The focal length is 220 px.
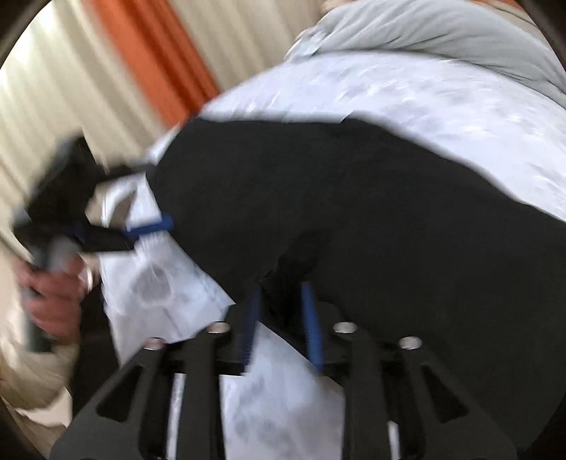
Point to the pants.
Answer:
(371, 219)

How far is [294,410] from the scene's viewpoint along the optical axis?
0.332ft

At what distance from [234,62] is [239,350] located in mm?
1704

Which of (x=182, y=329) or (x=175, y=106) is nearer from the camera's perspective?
(x=182, y=329)

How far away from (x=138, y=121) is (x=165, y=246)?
1.205m

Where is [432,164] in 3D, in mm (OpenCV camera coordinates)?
(142, -63, 164)

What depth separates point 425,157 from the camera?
0.172 meters

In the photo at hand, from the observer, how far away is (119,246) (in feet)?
0.621

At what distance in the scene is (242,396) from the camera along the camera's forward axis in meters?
0.116

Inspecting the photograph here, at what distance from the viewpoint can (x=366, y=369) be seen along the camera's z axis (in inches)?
2.17

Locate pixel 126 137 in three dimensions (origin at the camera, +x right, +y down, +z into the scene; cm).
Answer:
(-92.9, -55.7, 96.7)

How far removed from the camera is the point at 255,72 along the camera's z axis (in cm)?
133.6

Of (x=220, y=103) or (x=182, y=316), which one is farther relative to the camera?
(x=220, y=103)

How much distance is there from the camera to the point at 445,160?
0.164 metres

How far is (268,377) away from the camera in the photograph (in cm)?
12.0

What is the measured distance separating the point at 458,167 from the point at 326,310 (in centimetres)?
18.9

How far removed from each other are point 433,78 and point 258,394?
59.0 cm

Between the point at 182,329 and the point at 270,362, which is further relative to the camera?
the point at 182,329
